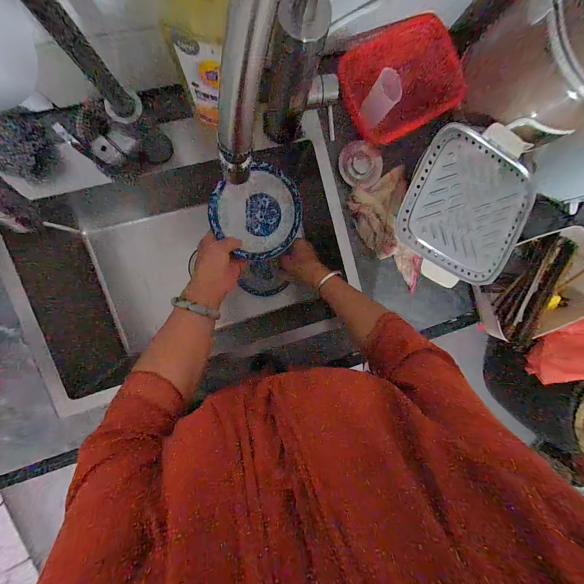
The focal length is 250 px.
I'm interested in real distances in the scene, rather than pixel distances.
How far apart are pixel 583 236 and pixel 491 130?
28.4 cm

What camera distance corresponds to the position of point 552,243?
19.64 inches

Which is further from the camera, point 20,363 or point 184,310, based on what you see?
point 20,363

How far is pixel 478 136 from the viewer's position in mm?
418

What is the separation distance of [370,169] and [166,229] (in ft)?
1.589

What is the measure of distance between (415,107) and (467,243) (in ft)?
0.809

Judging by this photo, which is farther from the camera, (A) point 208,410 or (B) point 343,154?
(B) point 343,154

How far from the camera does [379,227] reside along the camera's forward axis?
1.498 feet

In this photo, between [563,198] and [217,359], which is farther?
[563,198]

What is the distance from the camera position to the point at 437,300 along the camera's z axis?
1.691 feet

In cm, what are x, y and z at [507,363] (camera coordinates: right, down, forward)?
(41.0, 13.5, 47.5)

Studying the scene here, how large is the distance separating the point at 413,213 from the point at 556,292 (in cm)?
35.8

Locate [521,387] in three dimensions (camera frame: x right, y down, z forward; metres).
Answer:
(0.428, 0.177, 0.466)

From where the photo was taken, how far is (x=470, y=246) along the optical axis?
44.3 centimetres

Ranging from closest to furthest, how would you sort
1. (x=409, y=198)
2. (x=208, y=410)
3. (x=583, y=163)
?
(x=208, y=410) → (x=409, y=198) → (x=583, y=163)

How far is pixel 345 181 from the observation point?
1.504 ft

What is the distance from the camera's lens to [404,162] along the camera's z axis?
44.6cm

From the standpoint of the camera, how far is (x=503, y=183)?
43.2 cm

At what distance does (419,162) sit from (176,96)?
400 millimetres

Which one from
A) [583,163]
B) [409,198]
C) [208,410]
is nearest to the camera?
[208,410]

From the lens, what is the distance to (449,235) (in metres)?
0.433

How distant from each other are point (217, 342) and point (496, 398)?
0.556 meters

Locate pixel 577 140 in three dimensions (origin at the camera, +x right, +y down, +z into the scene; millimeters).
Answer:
(541, -287, 473)
